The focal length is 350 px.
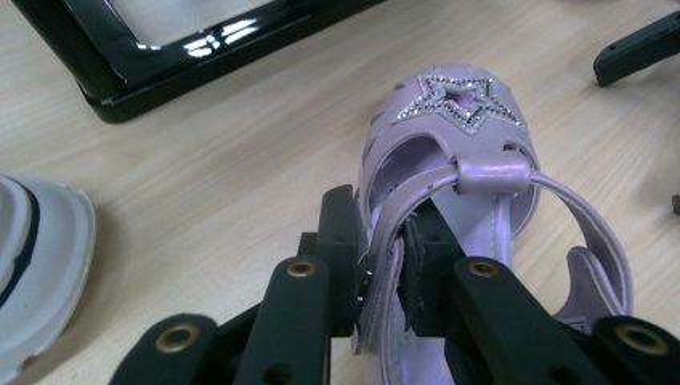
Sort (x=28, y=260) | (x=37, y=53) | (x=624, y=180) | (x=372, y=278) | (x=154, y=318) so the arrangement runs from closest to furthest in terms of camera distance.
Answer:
(x=372, y=278), (x=28, y=260), (x=154, y=318), (x=624, y=180), (x=37, y=53)

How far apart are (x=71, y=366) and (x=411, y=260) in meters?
0.135

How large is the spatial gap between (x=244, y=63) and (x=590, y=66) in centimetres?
20.9

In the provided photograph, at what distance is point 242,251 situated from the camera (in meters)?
0.151

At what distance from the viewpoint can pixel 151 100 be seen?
185 millimetres

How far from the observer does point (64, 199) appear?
134 millimetres

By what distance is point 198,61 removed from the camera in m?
0.192

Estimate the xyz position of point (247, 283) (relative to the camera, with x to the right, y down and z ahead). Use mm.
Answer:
(-39, 38, 144)

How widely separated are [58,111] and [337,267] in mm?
198

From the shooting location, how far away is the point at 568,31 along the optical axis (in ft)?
0.743

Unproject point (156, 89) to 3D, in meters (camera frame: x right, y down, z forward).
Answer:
(-0.097, -0.055, 0.183)

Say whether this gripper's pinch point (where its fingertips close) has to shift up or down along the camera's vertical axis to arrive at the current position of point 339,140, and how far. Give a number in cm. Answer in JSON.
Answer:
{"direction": "up", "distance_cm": 3.4}

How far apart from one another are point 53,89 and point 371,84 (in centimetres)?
18.0

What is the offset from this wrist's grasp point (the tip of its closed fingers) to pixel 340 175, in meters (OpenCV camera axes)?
(-0.010, -0.016, 0.057)

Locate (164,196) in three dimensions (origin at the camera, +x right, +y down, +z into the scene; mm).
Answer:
(-83, 2, 163)

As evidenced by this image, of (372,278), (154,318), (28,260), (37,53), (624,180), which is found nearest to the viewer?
(372,278)

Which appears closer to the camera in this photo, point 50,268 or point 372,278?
point 372,278

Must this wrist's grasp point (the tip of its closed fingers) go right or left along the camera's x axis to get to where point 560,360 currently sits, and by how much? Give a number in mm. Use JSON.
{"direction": "right", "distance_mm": 21}

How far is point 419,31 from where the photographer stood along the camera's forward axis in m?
0.224

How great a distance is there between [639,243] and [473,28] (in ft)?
0.511

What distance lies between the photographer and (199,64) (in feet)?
0.628

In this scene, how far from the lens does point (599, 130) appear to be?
0.186m

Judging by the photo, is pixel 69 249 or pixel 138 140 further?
pixel 138 140

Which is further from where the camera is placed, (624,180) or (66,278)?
(624,180)

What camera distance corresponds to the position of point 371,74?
0.669 ft

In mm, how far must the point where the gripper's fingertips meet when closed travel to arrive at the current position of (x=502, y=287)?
54

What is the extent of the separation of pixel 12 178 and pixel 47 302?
2.01 inches
